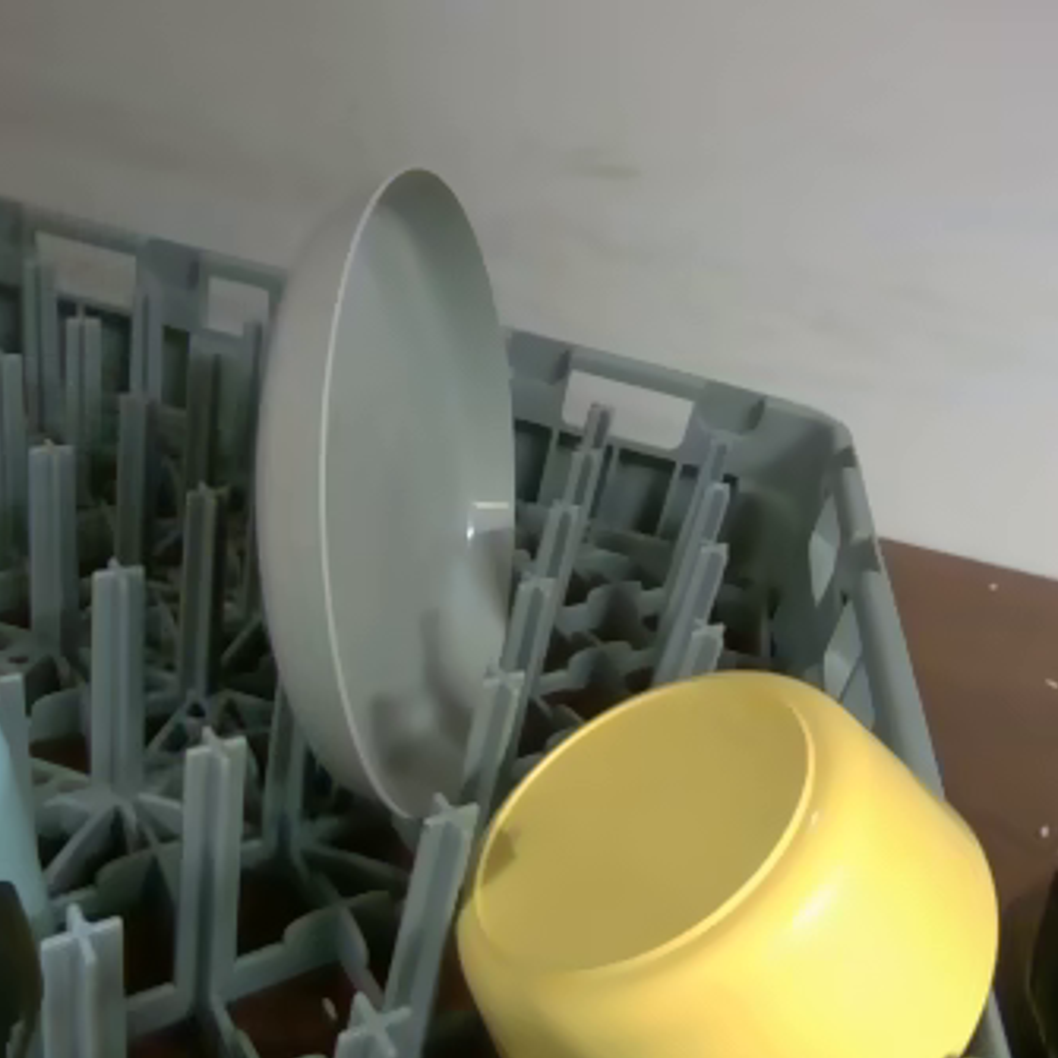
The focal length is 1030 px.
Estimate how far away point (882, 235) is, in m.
0.552
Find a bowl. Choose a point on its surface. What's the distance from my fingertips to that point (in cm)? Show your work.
Where the fingertips would meet: pixel (532, 932), depth ≈ 9.5 cm
Bowl: pixel (746, 901), depth ≈ 18.2 cm
Forward = object depth - fingertip depth = 18.2 - 9.5 = 8.7 cm
Right of the fingertips ≈ 3.7 cm
Down from the fingertips ≈ 2.5 cm
Distance = sqrt(forward^2 + right^2 + down^2) = sqrt(8.7^2 + 3.7^2 + 2.5^2) = 9.8 cm
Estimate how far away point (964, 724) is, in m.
0.468
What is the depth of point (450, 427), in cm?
36.5
